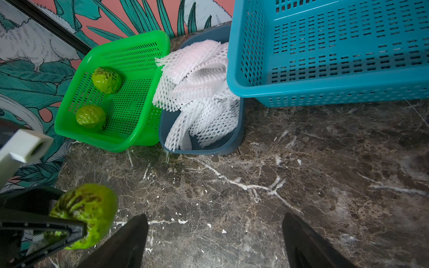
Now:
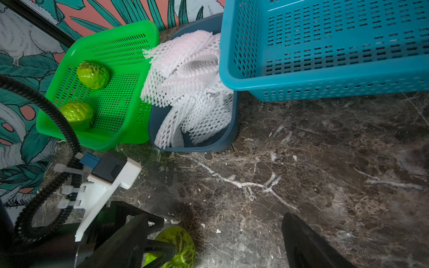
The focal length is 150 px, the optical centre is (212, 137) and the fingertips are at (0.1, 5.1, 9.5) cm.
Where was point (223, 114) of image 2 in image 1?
[230, 119]
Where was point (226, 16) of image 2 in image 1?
[234, 26]
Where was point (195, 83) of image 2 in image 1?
[204, 89]
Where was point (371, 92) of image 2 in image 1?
[374, 99]
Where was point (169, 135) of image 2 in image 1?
[179, 138]
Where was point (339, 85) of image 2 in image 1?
[343, 92]
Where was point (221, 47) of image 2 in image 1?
[229, 56]
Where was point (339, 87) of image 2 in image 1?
[342, 94]
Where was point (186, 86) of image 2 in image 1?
[196, 93]
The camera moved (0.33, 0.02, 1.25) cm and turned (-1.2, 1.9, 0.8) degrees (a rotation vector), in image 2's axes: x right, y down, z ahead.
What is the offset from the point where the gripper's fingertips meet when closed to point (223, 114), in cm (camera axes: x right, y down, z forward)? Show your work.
In image 1: (230, 119)
Lens distortion: small
Without the rotation = (230, 119) rotated by (1.2, -1.9, -0.8) degrees = (225, 116)
Disparity in x = 225 - 223 = 2 px, too small to triangulate
Depth ≈ 24.6 cm
Right of the camera ≈ 1.9 cm
Down from the camera ≈ -3.6 cm
From the fingertips = (right, down, depth) - fingertips = (1.9, -3.6, 24.6) - (0.1, 5.1, 9.5) = (1.8, -8.7, 15.1) cm
Between the fingers? no
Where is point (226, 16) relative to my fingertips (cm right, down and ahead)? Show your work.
In image 1: (234, 26)
Lens distortion: small
Without the rotation = (234, 26) rotated by (1.2, -1.9, -0.8) degrees = (228, 21)
Disparity in y = 21 - 16 = 5 px, too small to triangulate
Depth ≈ 21.4 cm
Right of the camera ≈ 2.0 cm
Down from the camera ≈ -16.2 cm
From the fingertips = (right, down, depth) - fingertips = (2.0, -16.2, 21.4) - (0.1, 5.1, 9.5) = (1.9, -21.3, 11.9) cm
Between the fingers? no
